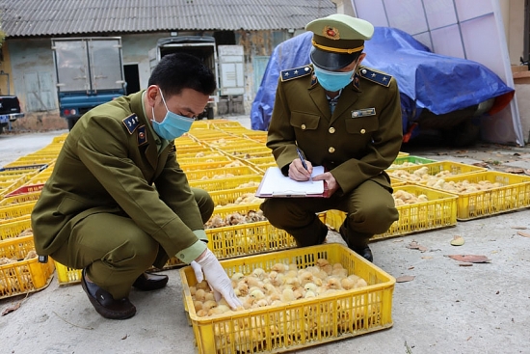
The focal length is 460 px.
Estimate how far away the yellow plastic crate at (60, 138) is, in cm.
819.1
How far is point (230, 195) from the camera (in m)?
3.709
